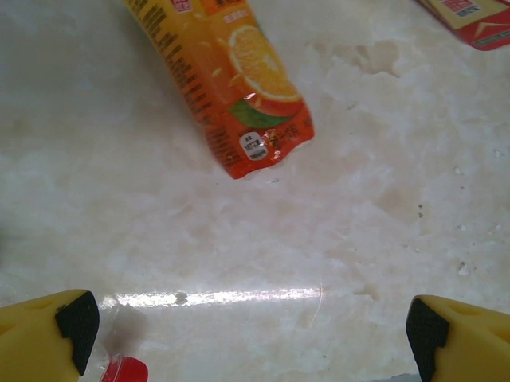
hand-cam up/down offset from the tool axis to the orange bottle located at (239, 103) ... 4.4 cm up
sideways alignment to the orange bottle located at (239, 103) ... 0.7 cm to the left
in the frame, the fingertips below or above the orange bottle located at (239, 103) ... below
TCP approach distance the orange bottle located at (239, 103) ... 8.9 cm
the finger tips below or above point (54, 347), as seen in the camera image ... above
